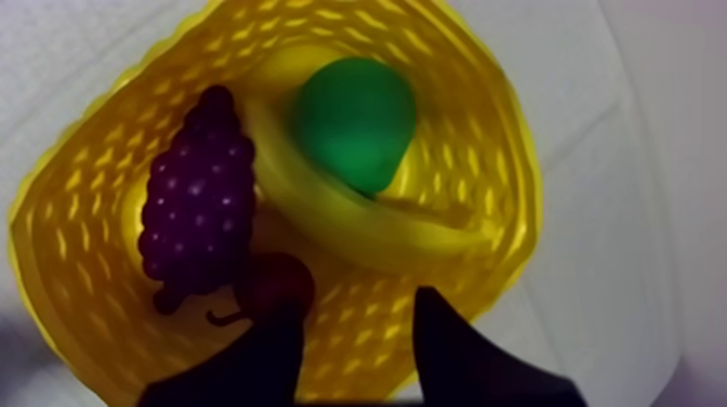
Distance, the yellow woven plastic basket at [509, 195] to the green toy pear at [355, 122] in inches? approximately 3.2 inches
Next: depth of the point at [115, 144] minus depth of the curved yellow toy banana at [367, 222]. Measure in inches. approximately -2.6 inches
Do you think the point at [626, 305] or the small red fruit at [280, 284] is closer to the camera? the small red fruit at [280, 284]
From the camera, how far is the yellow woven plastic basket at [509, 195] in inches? approximately 7.8 inches
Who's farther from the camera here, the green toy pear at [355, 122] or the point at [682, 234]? the point at [682, 234]
